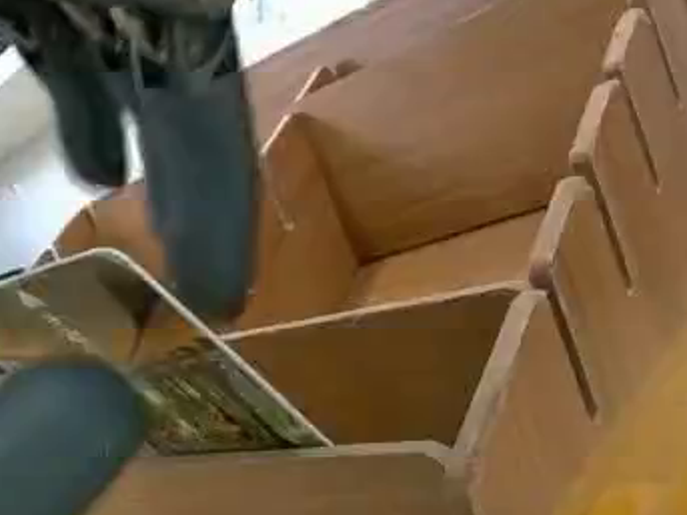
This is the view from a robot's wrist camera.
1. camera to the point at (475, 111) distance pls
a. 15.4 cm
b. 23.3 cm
b
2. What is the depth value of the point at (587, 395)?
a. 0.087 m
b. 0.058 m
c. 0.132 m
c
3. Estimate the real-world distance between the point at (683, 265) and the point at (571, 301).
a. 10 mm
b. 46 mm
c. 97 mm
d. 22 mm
b
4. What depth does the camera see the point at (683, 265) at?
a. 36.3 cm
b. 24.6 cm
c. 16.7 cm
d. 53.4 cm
c
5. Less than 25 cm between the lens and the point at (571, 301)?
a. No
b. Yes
b
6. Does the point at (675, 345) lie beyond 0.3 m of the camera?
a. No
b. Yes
a
